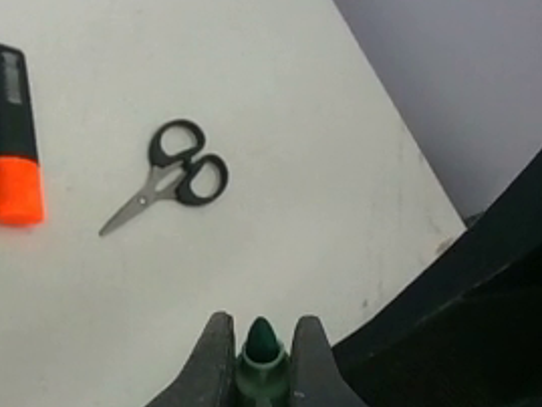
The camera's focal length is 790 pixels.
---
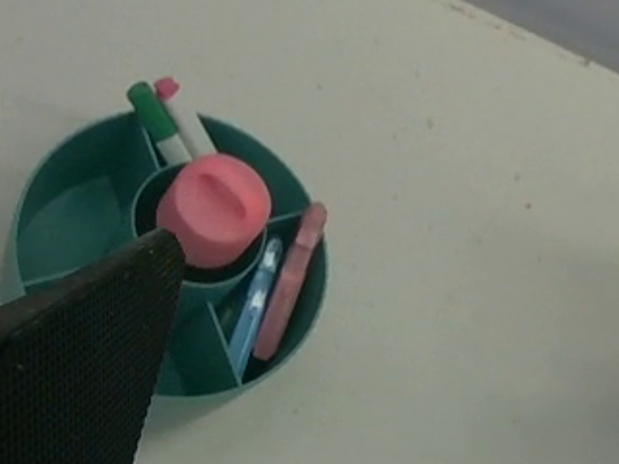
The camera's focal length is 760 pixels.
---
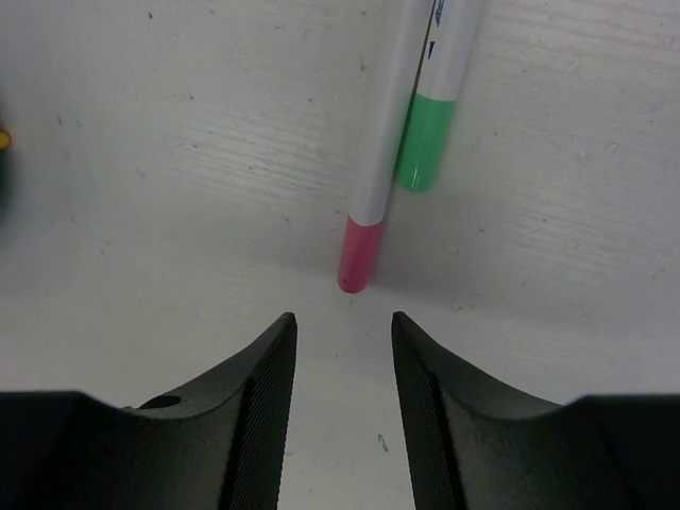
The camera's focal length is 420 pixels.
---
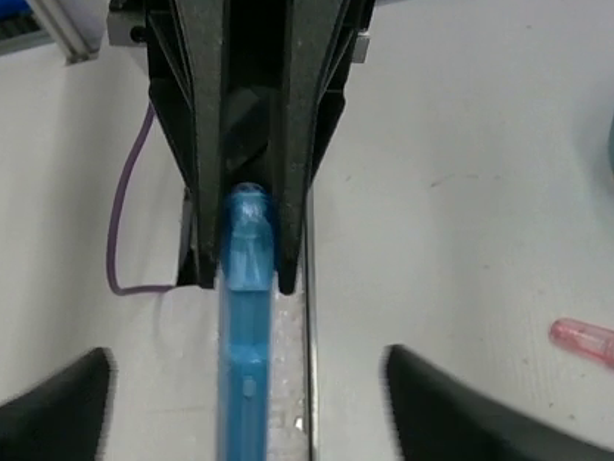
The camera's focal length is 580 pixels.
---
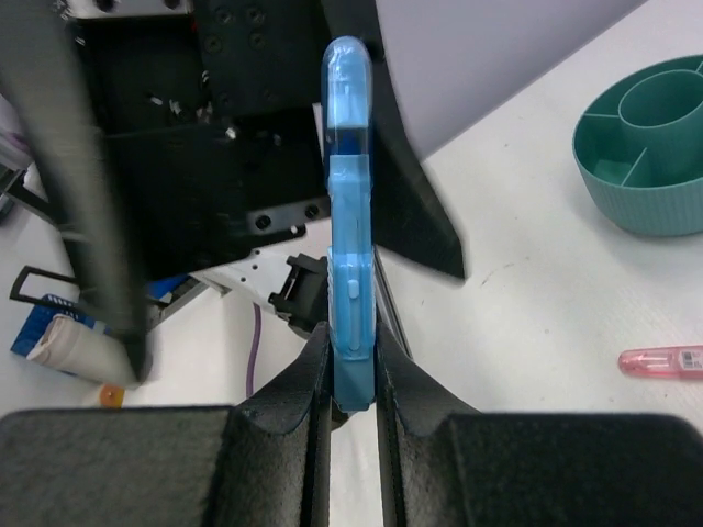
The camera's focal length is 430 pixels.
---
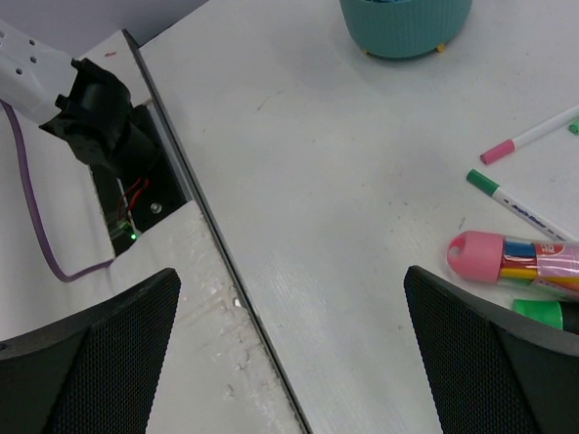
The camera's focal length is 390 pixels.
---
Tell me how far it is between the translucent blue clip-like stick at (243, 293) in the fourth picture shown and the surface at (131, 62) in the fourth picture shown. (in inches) 27.0 inches.
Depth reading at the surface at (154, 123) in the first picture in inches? 20.5 inches.
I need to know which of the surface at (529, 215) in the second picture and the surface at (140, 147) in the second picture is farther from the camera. The surface at (529, 215) in the second picture.
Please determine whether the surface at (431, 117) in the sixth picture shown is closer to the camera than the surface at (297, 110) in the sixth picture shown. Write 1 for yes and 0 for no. 1
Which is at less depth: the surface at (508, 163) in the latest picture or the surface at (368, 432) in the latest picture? The surface at (368, 432) in the latest picture.
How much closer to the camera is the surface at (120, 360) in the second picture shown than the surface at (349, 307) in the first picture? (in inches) 18.0 inches.
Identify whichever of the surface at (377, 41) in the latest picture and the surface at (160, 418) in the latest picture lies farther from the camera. The surface at (377, 41) in the latest picture.
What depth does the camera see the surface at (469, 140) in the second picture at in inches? 24.3 inches.
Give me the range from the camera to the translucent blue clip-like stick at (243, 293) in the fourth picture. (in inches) 4.9 inches.
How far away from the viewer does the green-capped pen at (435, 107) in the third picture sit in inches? 5.0 inches.
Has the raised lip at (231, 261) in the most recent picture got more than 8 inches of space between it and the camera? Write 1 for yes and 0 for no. 1
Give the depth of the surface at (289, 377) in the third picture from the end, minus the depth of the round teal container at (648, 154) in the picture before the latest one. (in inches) 4.5 inches.
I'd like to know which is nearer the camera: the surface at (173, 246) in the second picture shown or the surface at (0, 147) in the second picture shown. The surface at (173, 246) in the second picture shown.
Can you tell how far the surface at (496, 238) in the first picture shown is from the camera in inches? 6.5 inches.
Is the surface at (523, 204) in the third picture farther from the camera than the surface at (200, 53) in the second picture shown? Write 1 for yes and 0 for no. 0
